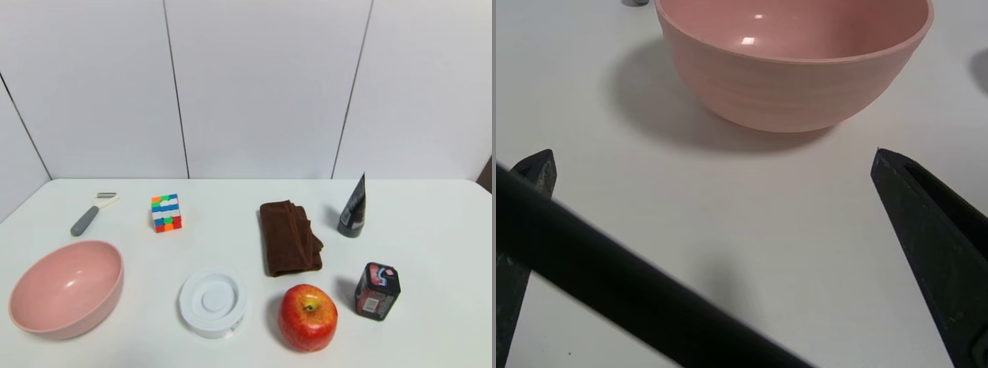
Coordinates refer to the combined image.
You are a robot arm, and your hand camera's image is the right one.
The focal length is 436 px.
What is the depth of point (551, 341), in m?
0.18
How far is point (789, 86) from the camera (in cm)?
20.1
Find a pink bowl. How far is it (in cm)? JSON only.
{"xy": [794, 38], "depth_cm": 31.0}
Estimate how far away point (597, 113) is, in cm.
28.9
